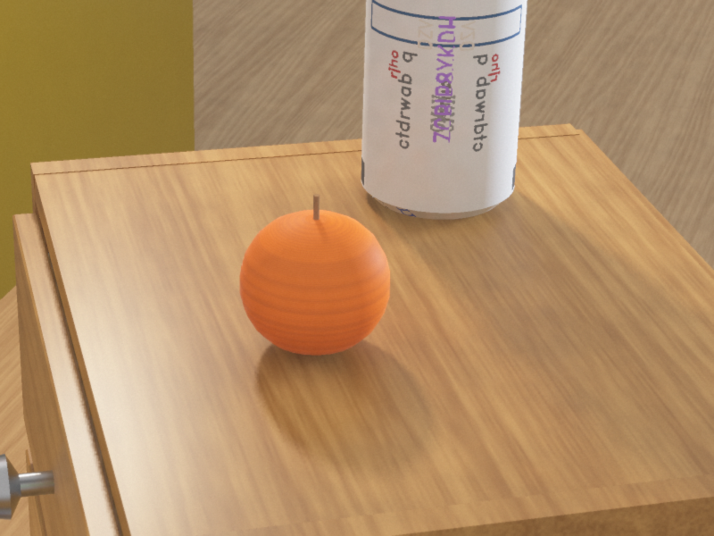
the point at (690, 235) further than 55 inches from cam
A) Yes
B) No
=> A)
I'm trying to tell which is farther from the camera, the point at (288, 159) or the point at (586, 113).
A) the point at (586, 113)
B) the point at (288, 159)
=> A)
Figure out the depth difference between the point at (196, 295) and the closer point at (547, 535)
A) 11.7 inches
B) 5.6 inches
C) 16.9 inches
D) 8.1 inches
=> B)
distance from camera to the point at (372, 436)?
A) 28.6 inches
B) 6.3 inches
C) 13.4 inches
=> A)
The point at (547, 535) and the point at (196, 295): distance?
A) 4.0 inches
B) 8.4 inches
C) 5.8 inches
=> B)
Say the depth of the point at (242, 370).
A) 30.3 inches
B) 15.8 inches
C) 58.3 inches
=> A)
